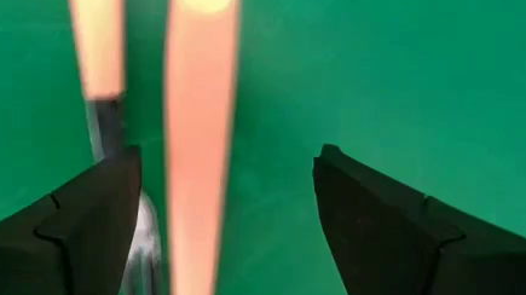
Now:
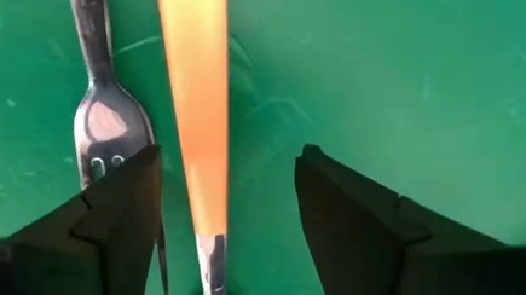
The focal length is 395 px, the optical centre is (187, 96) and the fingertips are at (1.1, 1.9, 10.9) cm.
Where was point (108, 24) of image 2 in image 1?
[123, 122]
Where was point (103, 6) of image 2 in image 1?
[118, 110]
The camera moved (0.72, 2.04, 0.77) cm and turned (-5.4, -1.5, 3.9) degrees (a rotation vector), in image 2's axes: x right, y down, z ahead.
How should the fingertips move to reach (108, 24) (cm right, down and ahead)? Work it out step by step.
Same point in image 1: (123, 122)
Lens distortion: small
With the camera's turn undone = (123, 122) rotated by (5.4, 1.5, -3.9) degrees = (134, 89)
Parallax in y = 89 - 24 = 65 px
Pixels from centre = 89 - 96 = -7 px
Depth = (focal length * move down - pixels from centre * move ahead) / parallax = (395 * 2.04 - (-7) * 0.77) / 65 = (805.8 - (-5.39)) / 65 = 811.19 / 65 = 12.5 cm
Right of the camera = (x - centre x) * depth / focal length = (108 - 187) * 12.5 / 395 = -2.5 cm
Down from the camera = (y - centre y) * depth / focal length = (24 - 96) * 12.5 / 395 = -2.3 cm
Offset = (right, down, depth) - fingertips = (-2.5, -2.3, 12.5) - (1.1, 1.9, 10.9) = (-3.6, -4.2, 1.6) cm
Would closing now pinch that exact spot? no
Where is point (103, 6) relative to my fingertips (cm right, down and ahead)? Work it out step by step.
Same point in image 1: (118, 110)
Lens distortion: small
With the camera's turn undone = (118, 110) rotated by (5.4, 1.5, -3.9) degrees = (128, 77)
Parallax in y = 77 - 6 = 71 px
Pixels from centre = 77 - 96 = -19 px
Depth = (focal length * move down - pixels from centre * move ahead) / parallax = (395 * 2.04 - (-19) * 0.77) / 71 = (805.8 - (-14.63)) / 71 = 820.43 / 71 = 11.6 cm
Right of the camera = (x - centre x) * depth / focal length = (103 - 187) * 11.6 / 395 = -2.5 cm
Down from the camera = (y - centre y) * depth / focal length = (6 - 96) * 11.6 / 395 = -2.6 cm
Offset = (right, down, depth) - fingertips = (-2.5, -2.6, 11.6) - (1.1, 1.9, 10.9) = (-3.6, -4.5, 0.7) cm
Would closing now pinch that exact spot? no
